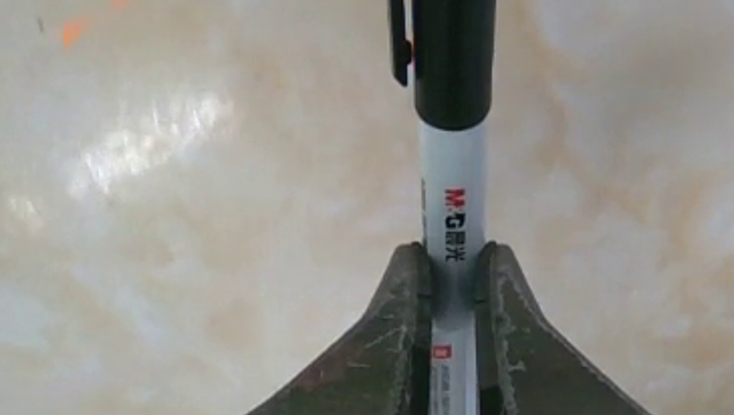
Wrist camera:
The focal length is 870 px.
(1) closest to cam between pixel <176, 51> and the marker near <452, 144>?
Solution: the marker near <452, 144>
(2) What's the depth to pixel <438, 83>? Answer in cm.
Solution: roughly 11.4 cm
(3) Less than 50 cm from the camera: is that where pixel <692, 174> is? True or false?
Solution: true
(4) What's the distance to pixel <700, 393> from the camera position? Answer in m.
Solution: roughly 0.262 m
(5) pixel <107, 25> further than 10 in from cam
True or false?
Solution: false
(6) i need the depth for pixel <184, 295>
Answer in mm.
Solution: roughly 243 mm
